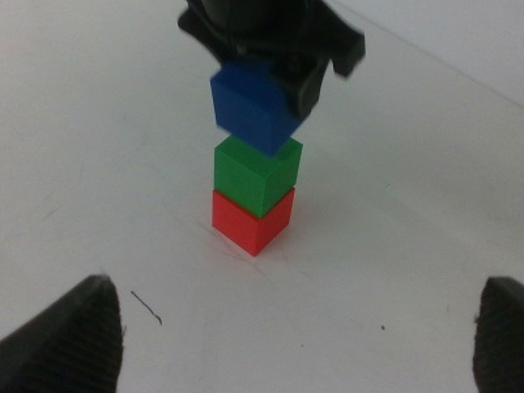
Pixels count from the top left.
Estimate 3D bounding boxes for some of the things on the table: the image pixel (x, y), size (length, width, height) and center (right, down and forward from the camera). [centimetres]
1. red cube: [251, 233]; [6.7, 3.3, 4.4]; [-0.9, 2.5, 50.1] cm

